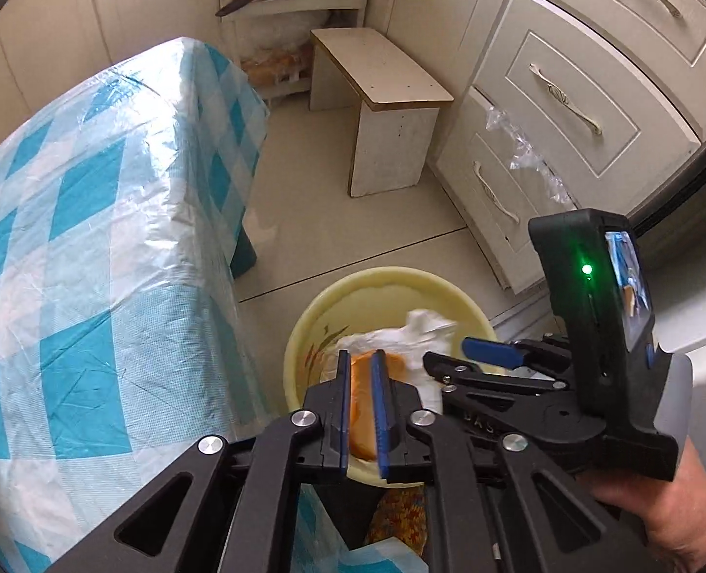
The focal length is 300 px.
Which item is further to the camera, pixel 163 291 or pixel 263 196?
pixel 263 196

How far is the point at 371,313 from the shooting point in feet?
1.202

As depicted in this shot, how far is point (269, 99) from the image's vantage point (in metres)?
0.692

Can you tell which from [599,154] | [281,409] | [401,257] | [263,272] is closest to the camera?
[599,154]

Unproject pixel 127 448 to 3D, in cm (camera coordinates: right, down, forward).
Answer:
(-8.0, 5.7, 7.2)

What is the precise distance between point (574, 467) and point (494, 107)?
0.494 m

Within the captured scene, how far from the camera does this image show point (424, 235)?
62.6cm

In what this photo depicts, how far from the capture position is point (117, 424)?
0.074 m

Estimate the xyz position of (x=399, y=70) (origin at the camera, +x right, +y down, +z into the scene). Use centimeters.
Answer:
(8.7, -40.8, 45.7)

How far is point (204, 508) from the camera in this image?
1.71 inches

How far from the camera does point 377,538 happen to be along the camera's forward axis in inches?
13.32

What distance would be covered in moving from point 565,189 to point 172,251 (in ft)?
1.470

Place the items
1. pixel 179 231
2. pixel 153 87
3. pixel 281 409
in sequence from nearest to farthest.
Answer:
pixel 179 231 → pixel 153 87 → pixel 281 409

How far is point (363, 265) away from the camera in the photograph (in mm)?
583

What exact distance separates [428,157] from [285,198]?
0.332m

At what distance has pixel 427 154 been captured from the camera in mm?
622

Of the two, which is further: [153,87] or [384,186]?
[384,186]

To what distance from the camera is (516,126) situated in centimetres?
36.3

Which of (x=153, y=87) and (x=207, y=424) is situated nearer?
(x=207, y=424)

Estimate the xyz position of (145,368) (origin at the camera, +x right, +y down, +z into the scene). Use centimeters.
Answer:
(-7.3, 2.9, 8.4)

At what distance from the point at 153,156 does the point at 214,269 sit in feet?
0.233

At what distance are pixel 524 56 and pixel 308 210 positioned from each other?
50.4 cm

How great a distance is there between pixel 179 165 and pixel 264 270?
44.1cm
